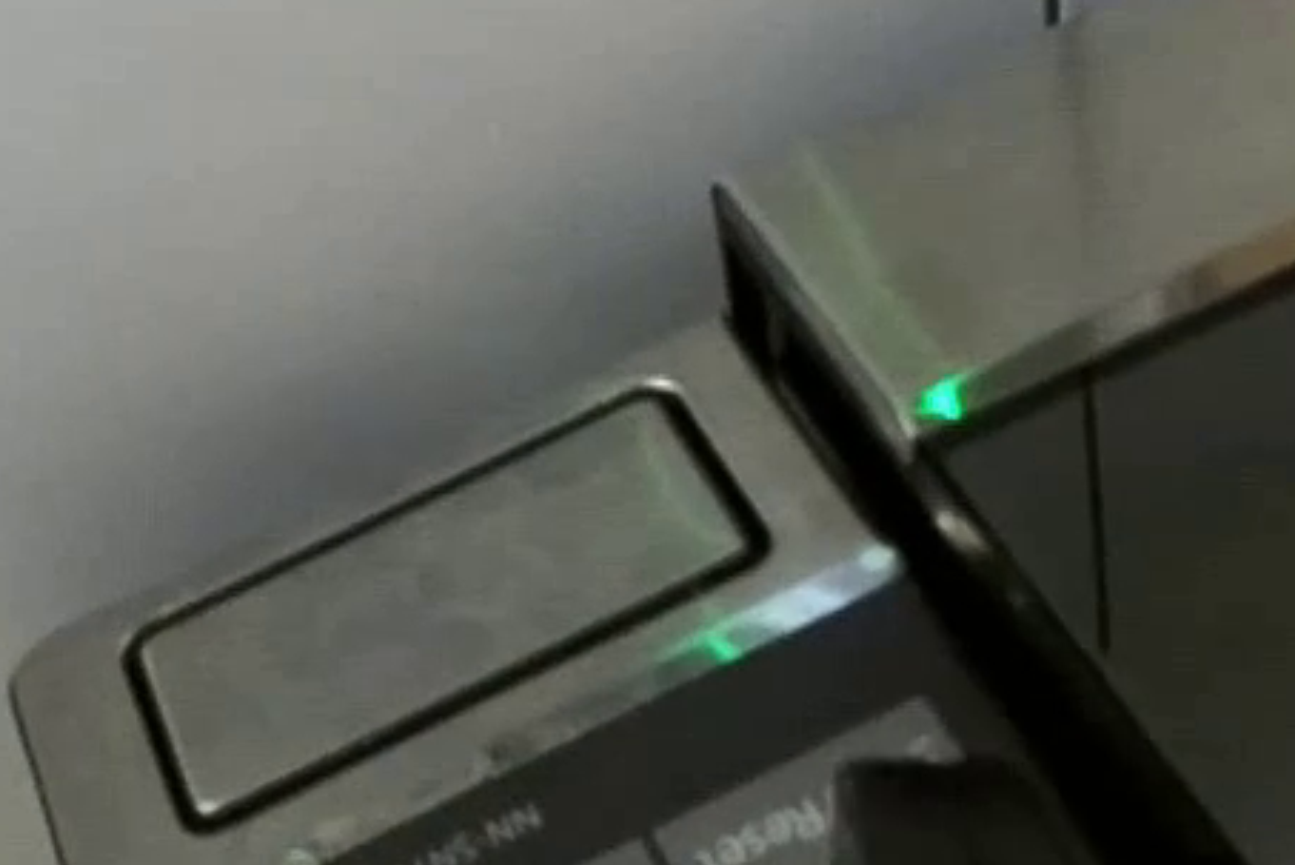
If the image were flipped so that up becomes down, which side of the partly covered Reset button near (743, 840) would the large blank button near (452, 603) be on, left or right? left
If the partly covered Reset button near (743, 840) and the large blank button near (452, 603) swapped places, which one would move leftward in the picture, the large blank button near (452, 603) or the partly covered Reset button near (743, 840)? the partly covered Reset button
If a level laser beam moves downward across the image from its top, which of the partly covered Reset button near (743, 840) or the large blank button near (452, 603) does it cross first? the large blank button
